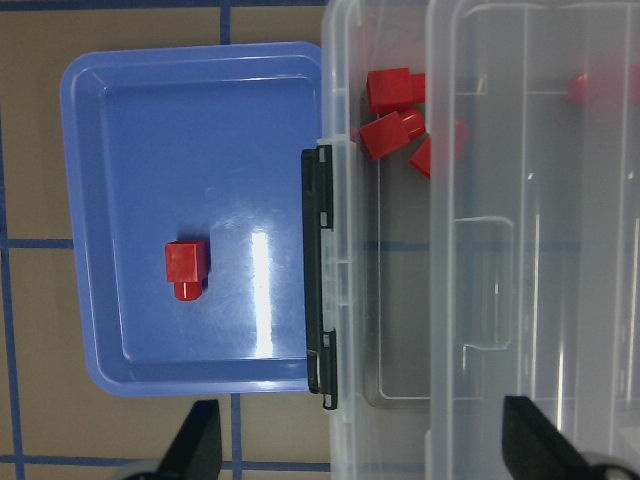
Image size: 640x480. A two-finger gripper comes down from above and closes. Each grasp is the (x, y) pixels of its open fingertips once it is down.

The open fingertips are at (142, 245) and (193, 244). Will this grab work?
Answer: No

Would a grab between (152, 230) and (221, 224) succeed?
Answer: No

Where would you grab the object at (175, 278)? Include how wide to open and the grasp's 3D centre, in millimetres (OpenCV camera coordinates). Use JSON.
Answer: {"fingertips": [[163, 265], [217, 268]], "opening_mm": 56, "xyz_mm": [-134, 25, 470]}

